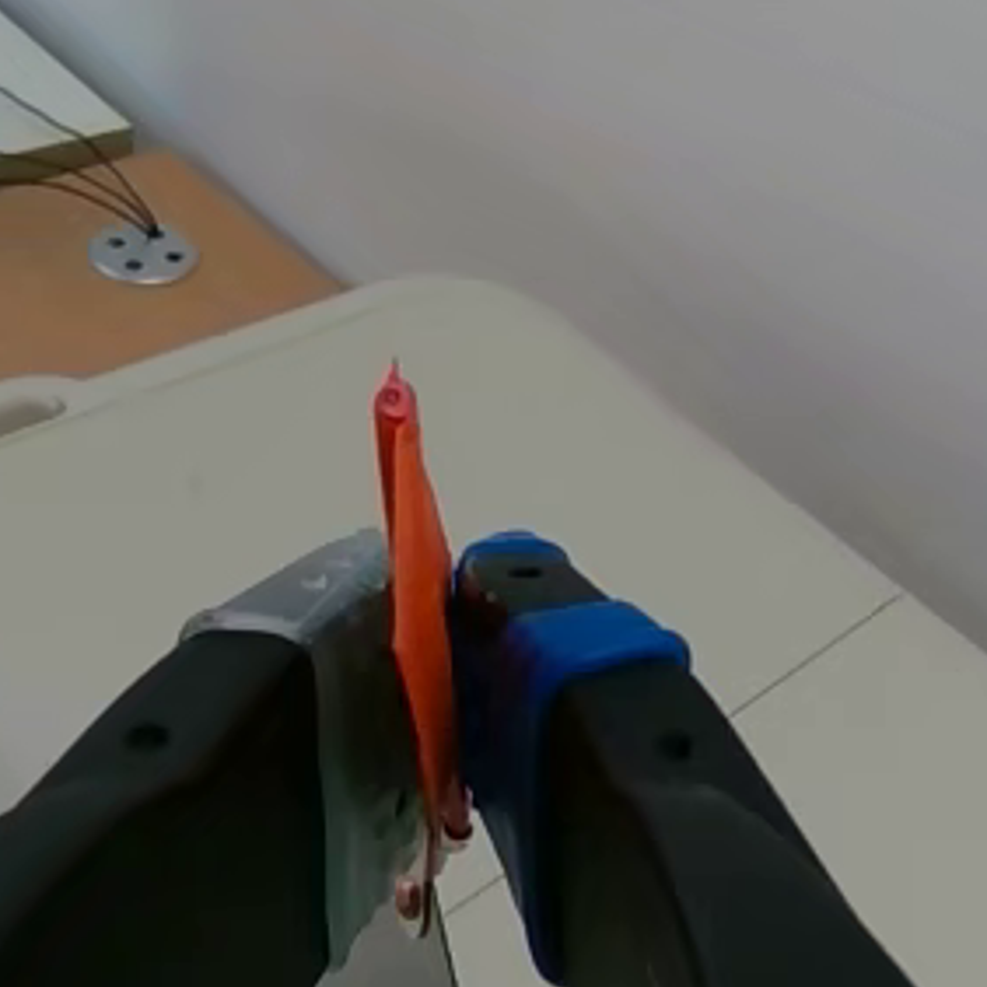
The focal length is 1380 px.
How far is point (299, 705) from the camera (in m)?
0.101
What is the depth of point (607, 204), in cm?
78.6
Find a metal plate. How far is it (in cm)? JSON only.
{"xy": [124, 253], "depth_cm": 97.6}
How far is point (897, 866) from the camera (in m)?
0.462
